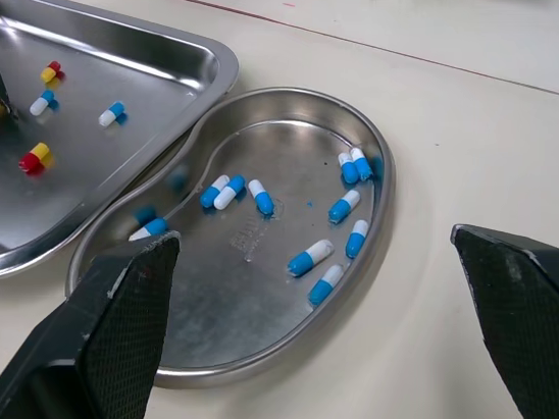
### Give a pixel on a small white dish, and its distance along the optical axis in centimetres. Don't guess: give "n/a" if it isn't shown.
n/a

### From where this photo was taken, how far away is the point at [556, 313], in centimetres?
6.4cm.

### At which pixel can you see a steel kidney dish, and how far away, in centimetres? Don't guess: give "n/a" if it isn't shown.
[239, 308], 17.3cm

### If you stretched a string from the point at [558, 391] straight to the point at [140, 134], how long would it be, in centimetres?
24.6cm.

